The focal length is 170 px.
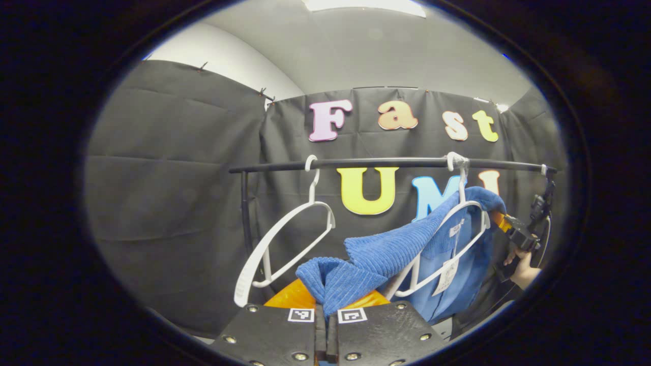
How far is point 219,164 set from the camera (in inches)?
30.78

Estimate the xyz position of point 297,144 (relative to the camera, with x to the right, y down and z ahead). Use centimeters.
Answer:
(-16.8, -29.5, 97.9)

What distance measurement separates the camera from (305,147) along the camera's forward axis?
3.158 ft

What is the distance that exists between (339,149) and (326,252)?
66.2 cm

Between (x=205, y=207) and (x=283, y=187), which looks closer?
(x=205, y=207)

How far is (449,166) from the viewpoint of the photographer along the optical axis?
0.21m

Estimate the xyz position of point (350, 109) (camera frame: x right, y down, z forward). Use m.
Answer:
(0.164, -0.543, 0.912)

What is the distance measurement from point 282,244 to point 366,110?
104.5 cm

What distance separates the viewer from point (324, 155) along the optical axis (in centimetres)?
92.7

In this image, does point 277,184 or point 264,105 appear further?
point 264,105

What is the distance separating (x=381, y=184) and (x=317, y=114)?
64.5 cm

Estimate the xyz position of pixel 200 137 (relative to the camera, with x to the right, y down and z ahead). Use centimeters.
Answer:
(-70.0, -30.9, 68.1)

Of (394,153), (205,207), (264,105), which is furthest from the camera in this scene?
(264,105)

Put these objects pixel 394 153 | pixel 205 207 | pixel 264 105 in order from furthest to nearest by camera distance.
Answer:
pixel 264 105 > pixel 394 153 > pixel 205 207

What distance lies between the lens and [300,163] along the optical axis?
0.30 m

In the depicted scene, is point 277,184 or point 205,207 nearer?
point 205,207

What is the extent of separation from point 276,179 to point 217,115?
0.64 m

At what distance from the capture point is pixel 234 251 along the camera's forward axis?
2.396 ft

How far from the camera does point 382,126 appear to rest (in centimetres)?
86.1

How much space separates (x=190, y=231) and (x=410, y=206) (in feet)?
3.62

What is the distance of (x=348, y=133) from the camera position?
90.5 centimetres

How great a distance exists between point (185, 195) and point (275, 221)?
546mm

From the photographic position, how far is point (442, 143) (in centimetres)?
71.7
